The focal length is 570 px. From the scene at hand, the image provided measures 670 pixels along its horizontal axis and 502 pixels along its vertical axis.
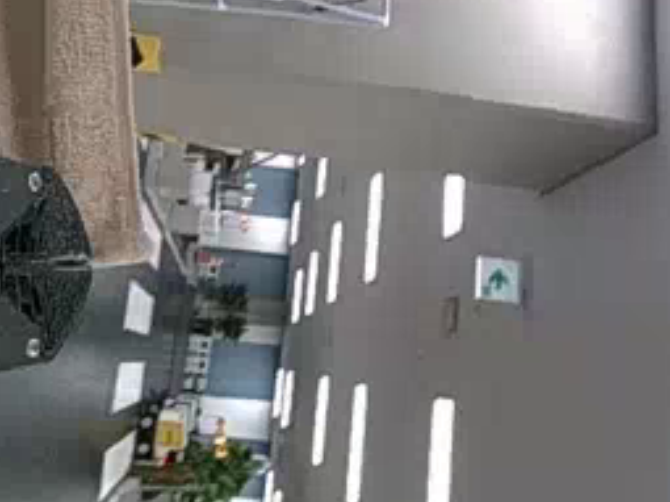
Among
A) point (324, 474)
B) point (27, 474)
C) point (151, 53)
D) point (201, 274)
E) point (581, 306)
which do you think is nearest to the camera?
point (151, 53)

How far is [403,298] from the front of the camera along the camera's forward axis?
17.336ft

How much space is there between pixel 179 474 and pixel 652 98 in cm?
751.3

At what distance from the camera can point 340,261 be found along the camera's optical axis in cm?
840.9

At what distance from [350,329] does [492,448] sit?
407.4 cm

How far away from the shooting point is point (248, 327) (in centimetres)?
1309.2

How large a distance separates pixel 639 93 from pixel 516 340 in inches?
55.15

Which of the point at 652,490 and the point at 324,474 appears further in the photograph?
the point at 324,474

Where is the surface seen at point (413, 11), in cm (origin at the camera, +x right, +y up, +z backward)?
(29.1, 90.5, -220.5)

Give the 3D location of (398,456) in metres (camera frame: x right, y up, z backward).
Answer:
(0.517, -1.728, -4.833)

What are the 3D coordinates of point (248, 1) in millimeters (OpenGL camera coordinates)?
(-326, 926, -2104)

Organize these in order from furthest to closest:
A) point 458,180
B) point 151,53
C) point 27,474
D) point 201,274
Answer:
point 201,274 → point 458,180 → point 27,474 → point 151,53

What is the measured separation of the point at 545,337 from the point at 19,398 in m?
2.925

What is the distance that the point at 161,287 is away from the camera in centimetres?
858.1

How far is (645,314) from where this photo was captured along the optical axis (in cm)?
224.5

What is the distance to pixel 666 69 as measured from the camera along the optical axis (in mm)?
2294

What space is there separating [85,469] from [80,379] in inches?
40.96

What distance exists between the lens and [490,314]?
351.2cm

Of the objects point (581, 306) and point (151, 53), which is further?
point (581, 306)

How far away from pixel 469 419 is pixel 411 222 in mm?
2179

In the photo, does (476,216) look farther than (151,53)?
Yes

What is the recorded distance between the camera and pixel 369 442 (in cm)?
571.9

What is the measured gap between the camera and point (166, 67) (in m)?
2.032
